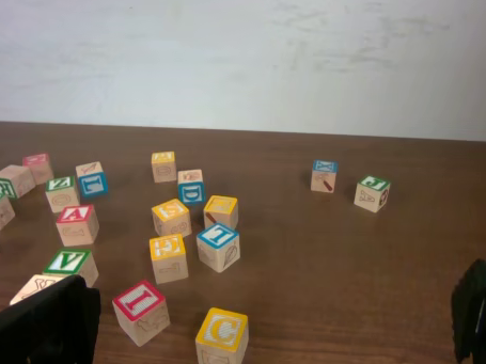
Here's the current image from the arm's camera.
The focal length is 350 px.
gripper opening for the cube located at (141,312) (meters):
0.04
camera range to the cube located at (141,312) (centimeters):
26
